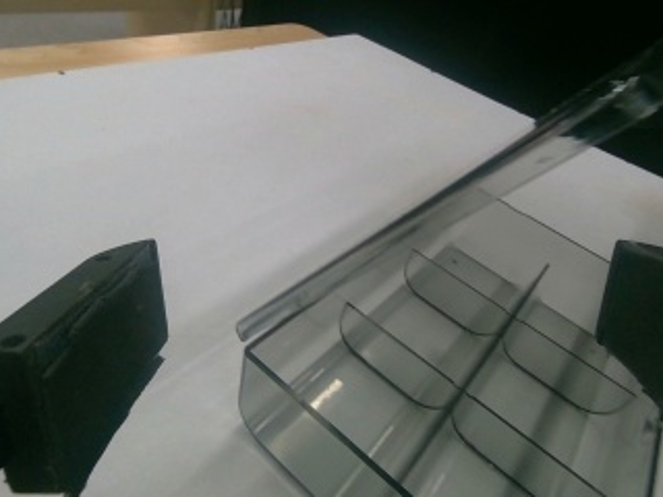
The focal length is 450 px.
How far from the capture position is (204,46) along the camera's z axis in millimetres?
505

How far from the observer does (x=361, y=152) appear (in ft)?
1.198

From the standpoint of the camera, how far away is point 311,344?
0.686ft

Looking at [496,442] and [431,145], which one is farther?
[431,145]

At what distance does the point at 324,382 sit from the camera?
195 millimetres

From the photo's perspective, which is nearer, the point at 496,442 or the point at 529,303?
the point at 496,442

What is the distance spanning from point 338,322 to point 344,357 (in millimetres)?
21

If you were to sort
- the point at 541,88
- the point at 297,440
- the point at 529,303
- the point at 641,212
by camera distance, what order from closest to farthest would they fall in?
the point at 297,440
the point at 529,303
the point at 641,212
the point at 541,88

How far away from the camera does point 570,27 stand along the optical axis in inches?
22.99

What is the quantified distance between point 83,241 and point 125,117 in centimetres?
13.8

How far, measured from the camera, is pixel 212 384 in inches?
7.18

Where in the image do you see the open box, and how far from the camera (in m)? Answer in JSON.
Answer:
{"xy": [330, 413], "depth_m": 0.184}

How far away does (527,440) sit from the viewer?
19.4 cm

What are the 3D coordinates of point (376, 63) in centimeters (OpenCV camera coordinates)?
(5.5, -22.8, 55.2)

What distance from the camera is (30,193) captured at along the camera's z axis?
243mm

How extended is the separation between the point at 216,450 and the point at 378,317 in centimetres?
10.2

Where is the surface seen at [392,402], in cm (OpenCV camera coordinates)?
(2.6, 6.7, 19.4)

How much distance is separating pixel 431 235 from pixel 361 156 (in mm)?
100
